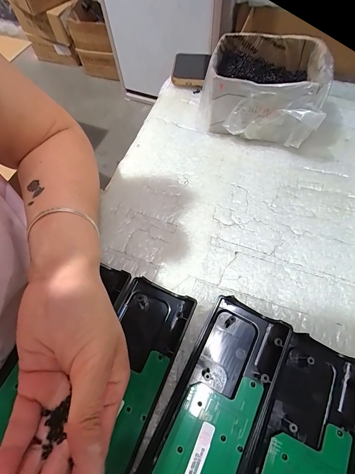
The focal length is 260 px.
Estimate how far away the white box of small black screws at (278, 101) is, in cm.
33.1
